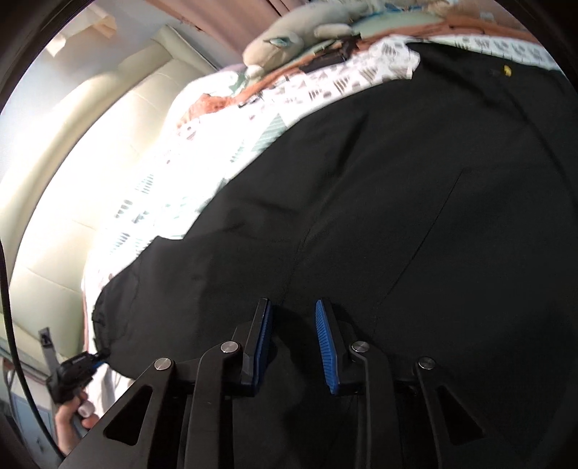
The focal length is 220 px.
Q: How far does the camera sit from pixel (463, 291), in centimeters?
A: Pixel (463, 291) is at a depth of 7.1 centimeters.
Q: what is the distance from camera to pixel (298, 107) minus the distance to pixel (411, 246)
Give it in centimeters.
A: The additional distance from the camera to pixel (298, 107), beyond pixel (411, 246), is 16.7 centimeters.
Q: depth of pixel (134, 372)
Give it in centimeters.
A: The range from the camera to pixel (134, 372) is 17.6 centimeters.
